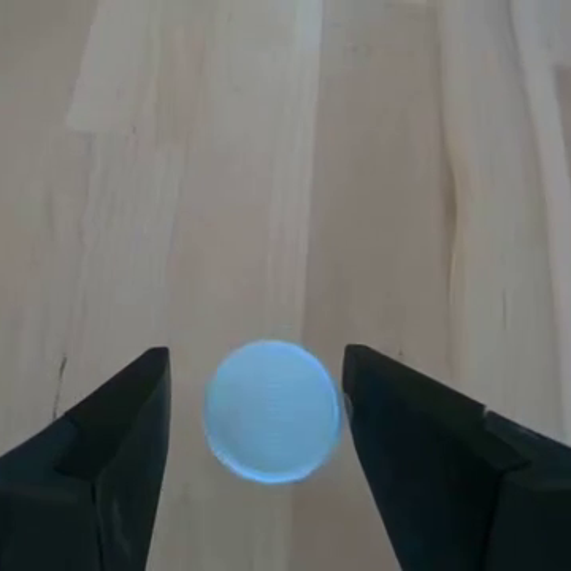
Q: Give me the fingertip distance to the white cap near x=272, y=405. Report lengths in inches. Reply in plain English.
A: The white cap near x=272, y=405 sits 0.5 inches from the gripper's fingertips.
